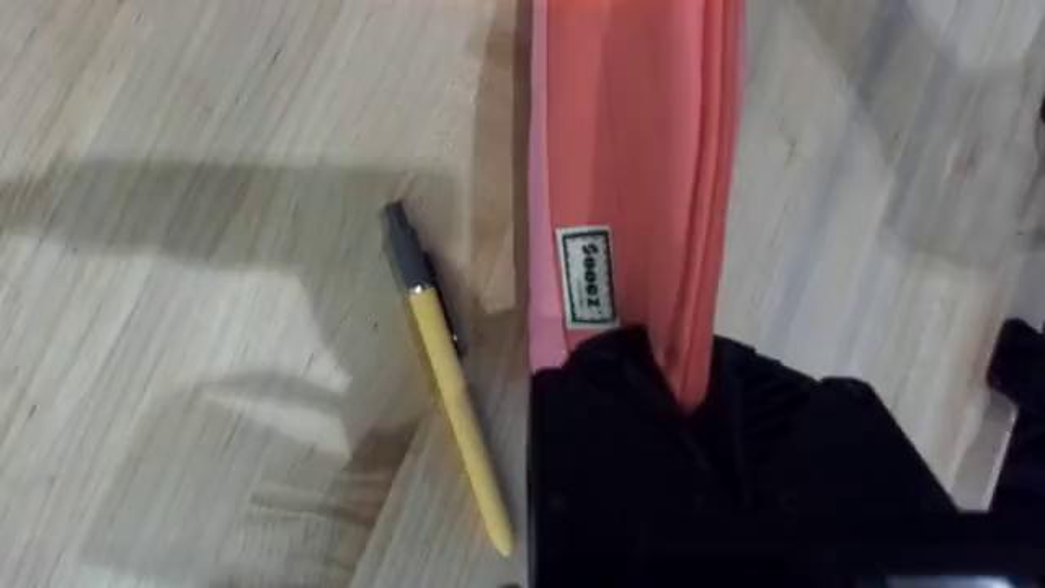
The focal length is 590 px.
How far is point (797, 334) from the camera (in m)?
0.30
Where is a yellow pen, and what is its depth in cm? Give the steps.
Position in the image: (409, 253)
Edge pixels: (392, 203), (510, 551)
Apparent size = sqrt((510 - 392)^2 + (551 - 203)^2) = 367 px
Actual size: about 14.6 cm
Distance from the camera = focal length * actual size / apparent size = 590 * 14.6 / 367 = 23.5 cm
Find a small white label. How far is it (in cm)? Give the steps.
Position in the image: (585, 260)
Edge pixels: (562, 279), (611, 276)
Apparent size = sqrt((611 - 562)^2 + (279 - 276)^2) = 49 px
Actual size: about 1.7 cm
Distance from the camera = focal length * actual size / apparent size = 590 * 1.7 / 49 = 20.5 cm
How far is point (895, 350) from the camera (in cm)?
33.2
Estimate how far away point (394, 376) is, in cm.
22.7
